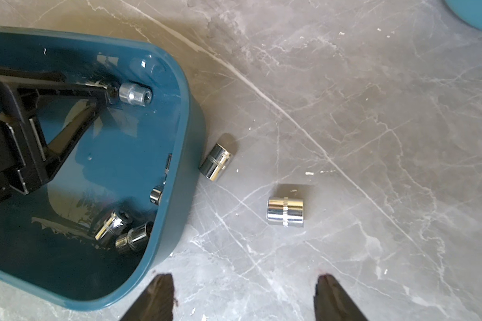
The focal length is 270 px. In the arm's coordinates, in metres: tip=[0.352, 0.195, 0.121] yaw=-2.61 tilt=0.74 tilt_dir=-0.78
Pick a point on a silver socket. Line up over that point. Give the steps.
Silver socket: at (134, 94)
Where the gripper would land: (272, 247)
Gap right in the image ≈ -0.117 m
Gap up in the image ≈ 0.119 m
Image right, in the arm's axes = (cos(yaw), sin(yaw)) = (cos(-2.61), sin(-2.61)) = (-0.862, -0.507)
Image up, in the arm's axes = (-sin(yaw), cos(yaw)) = (0.507, -0.862)
Move = gap right · image right + gap up · image up = -0.117 · (-0.862, -0.507) + 0.119 · (0.507, -0.862) = (0.161, -0.043) m
New position = tip + move = (0.352, 0.195) + (0.161, -0.043) = (0.513, 0.152) m
Distance to move = √(0.161² + (-0.043)²) = 0.167 m
Lined up before the move (within 0.02 m)? 0.167 ≥ 0.02, so no
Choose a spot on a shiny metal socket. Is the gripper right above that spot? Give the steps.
Shiny metal socket: at (284, 209)
Where the gripper would land: (272, 247)
Gap right in the image ≈ 0.011 m
Gap up in the image ≈ 0.027 m
Image right, in the arm's axes = (cos(yaw), sin(yaw)) = (cos(-2.61), sin(-2.61)) = (-0.862, -0.507)
Image up, in the arm's axes = (-sin(yaw), cos(yaw)) = (0.507, -0.862)
Move = gap right · image right + gap up · image up = 0.011 · (-0.862, -0.507) + 0.027 · (0.507, -0.862) = (0.004, -0.029) m
New position = tip + move = (0.352, 0.195) + (0.004, -0.029) = (0.356, 0.166) m
Distance to move = √(0.004² + (-0.029)²) = 0.029 m
Lined up (within 0.02 m)? 0.029 ≥ 0.02, so no
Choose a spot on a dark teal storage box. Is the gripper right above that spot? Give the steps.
Dark teal storage box: at (93, 182)
Where the gripper would land: (272, 247)
Gap right in the image ≈ -0.164 m
Gap up in the image ≈ 0.048 m
Image right, in the arm's axes = (cos(yaw), sin(yaw)) = (cos(-2.61), sin(-2.61)) = (-0.862, -0.507)
Image up, in the arm's axes = (-sin(yaw), cos(yaw)) = (0.507, -0.862)
Move = gap right · image right + gap up · image up = -0.164 · (-0.862, -0.507) + 0.048 · (0.507, -0.862) = (0.166, 0.042) m
New position = tip + move = (0.352, 0.195) + (0.166, 0.042) = (0.518, 0.237) m
Distance to move = √(0.166² + 0.042²) = 0.171 m
Lined up (within 0.02 m)? 0.171 ≥ 0.02, so no
